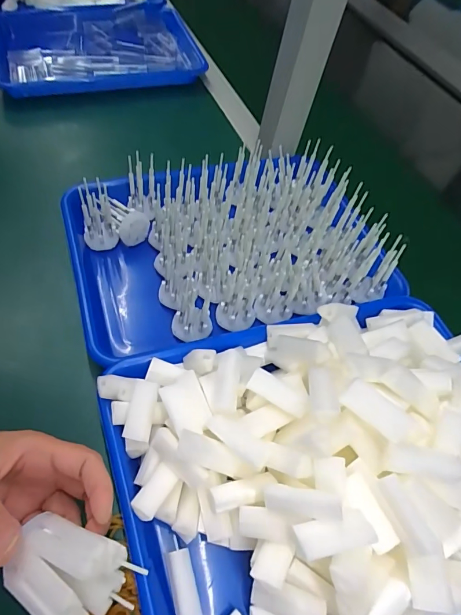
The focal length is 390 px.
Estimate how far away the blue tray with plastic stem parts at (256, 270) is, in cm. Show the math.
Edge pixels: (82, 317), (401, 237)
Real size ≈ 35.5 cm
Apparent size = √((401 - 82)² + (317 - 237)²) = 329 px
Distance from the camera = focal length · real size / apparent size = 390 · 35.5 / 329 = 42.1 cm
